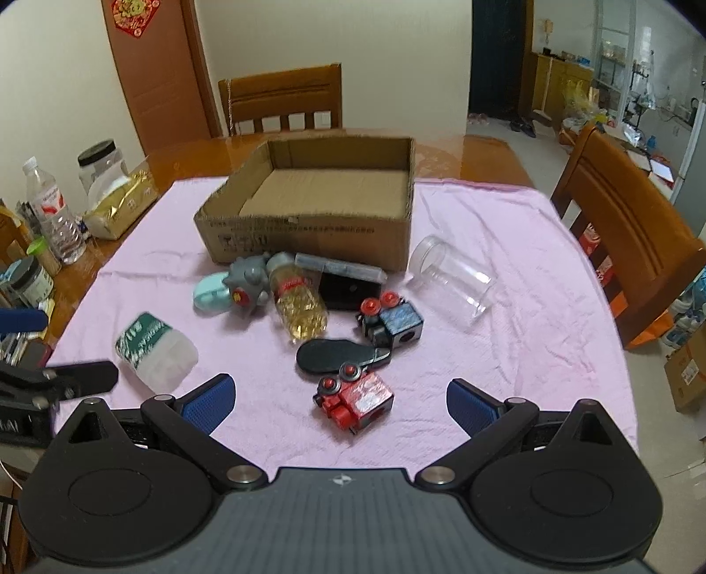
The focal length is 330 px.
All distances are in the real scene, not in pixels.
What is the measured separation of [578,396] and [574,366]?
3.4cm

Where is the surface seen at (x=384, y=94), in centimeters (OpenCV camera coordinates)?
(27.0, -136.7, 182.8)

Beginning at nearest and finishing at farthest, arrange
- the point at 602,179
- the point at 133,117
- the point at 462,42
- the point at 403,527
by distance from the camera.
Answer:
the point at 403,527 < the point at 602,179 < the point at 133,117 < the point at 462,42

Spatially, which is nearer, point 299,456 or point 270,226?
point 299,456

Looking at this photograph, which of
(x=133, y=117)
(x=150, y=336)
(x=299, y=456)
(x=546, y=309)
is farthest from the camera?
(x=133, y=117)

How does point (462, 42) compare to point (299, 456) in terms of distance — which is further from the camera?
point (462, 42)

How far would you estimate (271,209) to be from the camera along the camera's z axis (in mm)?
457

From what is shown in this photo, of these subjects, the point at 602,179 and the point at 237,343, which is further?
the point at 602,179

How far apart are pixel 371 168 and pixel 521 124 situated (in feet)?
11.00

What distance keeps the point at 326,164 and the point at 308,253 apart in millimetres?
243

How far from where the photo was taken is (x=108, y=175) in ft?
1.52

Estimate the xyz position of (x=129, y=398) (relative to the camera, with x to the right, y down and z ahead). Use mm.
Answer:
(-228, 100, 286)

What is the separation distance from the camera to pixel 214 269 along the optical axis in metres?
0.40

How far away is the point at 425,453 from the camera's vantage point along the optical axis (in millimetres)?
241

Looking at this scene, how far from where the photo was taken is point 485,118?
2.85m

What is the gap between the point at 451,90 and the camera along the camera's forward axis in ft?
5.62

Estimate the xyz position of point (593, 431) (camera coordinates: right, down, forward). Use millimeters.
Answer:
(70, 36, 67)

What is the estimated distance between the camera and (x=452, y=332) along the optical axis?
1.035ft

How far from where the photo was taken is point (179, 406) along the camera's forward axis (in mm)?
90

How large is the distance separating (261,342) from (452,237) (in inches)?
10.68

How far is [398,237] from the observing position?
32.9cm

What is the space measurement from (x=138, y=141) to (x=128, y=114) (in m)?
0.17

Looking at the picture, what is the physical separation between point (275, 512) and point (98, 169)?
73.0 centimetres
